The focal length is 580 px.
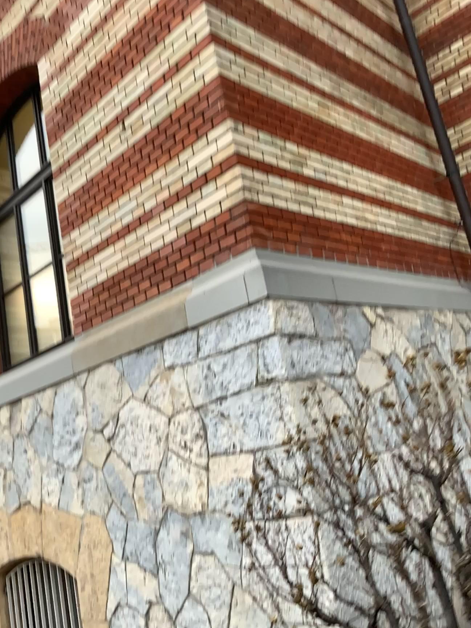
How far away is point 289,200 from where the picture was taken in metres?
3.48

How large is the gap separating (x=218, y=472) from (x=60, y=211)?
8.34ft

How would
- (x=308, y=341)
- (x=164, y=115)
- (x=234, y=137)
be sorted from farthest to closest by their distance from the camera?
(x=164, y=115), (x=234, y=137), (x=308, y=341)

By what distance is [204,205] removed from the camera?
132 inches

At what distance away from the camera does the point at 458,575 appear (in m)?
1.45

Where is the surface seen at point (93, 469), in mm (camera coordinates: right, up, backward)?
(-939, -1027, -3853)

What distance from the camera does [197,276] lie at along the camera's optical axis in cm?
337

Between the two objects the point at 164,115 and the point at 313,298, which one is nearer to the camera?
the point at 313,298

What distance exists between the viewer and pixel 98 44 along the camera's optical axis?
419 centimetres

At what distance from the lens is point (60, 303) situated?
14.8ft

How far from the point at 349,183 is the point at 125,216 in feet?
5.12

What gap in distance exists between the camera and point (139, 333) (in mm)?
3577

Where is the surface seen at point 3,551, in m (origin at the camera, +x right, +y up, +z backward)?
(-1.85, -1.89, -4.65)

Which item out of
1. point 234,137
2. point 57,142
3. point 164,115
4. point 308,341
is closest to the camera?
point 308,341

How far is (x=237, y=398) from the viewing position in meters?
3.01

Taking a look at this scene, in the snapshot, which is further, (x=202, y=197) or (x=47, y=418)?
(x=47, y=418)

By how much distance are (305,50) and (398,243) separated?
1565 millimetres

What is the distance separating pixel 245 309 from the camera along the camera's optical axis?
300cm

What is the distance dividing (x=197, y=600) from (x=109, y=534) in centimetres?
82

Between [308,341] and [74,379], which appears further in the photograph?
[74,379]

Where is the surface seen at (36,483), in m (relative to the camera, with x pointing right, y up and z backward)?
(-1.51, -1.28, -4.41)

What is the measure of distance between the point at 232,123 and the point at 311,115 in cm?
88

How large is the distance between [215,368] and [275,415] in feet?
1.44
